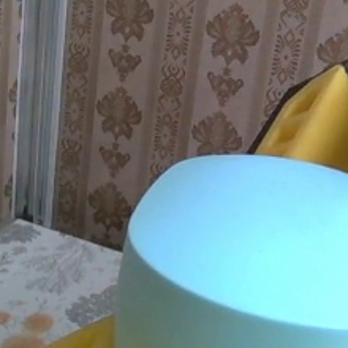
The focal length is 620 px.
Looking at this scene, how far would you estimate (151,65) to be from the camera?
2.597ft

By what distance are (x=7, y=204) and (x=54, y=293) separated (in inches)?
9.02

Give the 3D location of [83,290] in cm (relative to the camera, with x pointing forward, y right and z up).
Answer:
(72.4, -9.9, -12.9)

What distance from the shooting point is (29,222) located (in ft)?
2.83

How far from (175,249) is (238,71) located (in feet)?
2.27

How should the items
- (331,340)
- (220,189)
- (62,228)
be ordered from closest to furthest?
(331,340)
(220,189)
(62,228)

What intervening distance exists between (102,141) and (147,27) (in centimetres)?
17.3

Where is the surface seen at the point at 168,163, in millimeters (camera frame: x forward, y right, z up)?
(822, -6, 14)

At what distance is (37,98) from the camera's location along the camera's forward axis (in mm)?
854

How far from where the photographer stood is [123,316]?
69mm

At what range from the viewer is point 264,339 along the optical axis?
0.188 feet

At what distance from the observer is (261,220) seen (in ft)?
0.24

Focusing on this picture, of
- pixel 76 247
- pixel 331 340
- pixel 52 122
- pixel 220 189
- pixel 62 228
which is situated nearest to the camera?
pixel 331 340

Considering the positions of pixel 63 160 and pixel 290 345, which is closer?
pixel 290 345

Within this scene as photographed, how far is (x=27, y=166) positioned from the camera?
891mm

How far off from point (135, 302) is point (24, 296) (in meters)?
0.67

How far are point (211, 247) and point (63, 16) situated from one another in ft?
2.62

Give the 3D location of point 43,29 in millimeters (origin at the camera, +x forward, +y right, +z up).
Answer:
(822, -168, 190)

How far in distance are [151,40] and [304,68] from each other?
202 mm

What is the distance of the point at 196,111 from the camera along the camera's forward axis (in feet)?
2.56

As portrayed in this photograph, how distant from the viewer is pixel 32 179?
0.90 metres

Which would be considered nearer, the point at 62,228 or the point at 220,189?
the point at 220,189

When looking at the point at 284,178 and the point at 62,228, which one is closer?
the point at 284,178
